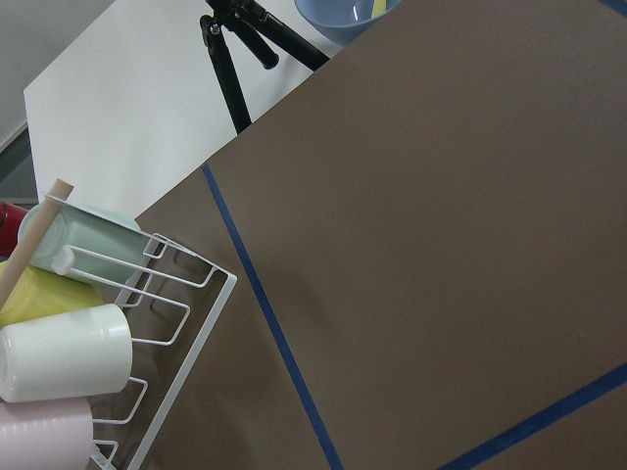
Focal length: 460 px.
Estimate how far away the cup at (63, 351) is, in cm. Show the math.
Actual span ≈ 6.4 cm
Endpoints: (60, 315), (68, 397)
Span in pixels = √((68 - 60)² + (397 - 315)²) = 82 px
Distance from the camera = focal length × actual span / span in pixels = 460 × 6.4 / 82 = 35.9 cm
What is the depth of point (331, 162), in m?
0.46
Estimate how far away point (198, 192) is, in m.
0.53
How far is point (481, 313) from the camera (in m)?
0.35
